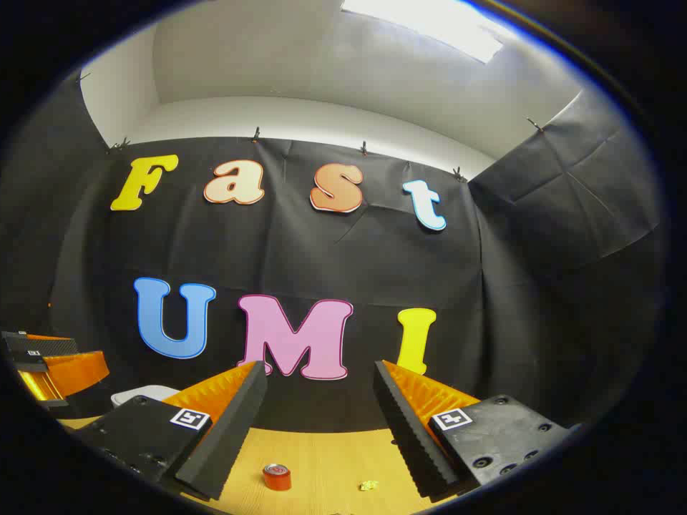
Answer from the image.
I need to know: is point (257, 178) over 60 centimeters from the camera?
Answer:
yes
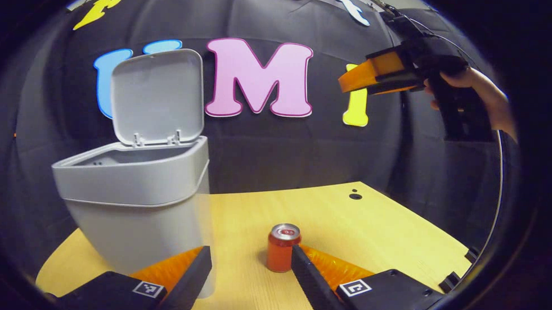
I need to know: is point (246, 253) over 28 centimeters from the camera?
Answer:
yes
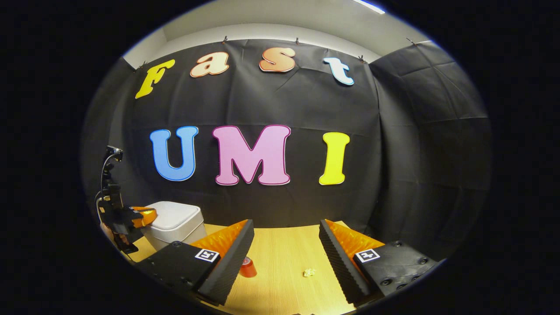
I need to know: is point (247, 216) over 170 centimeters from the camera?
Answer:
no
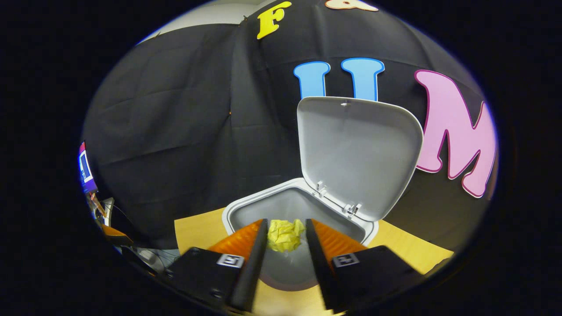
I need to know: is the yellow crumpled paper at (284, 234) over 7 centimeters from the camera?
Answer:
yes
